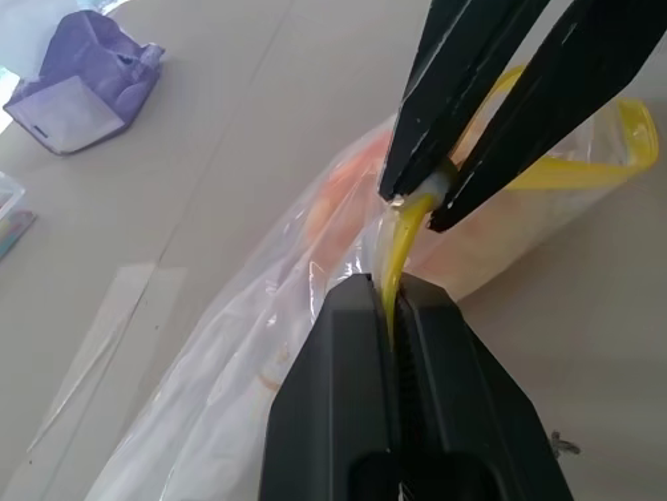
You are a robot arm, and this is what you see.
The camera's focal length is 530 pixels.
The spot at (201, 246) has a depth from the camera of 0.29 meters.
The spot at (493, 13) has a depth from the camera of 0.08 meters.
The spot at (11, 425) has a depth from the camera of 0.27 meters.
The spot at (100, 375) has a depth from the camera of 0.26 meters.
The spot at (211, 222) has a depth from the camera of 0.30 meters.
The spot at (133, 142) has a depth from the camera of 0.42 meters.
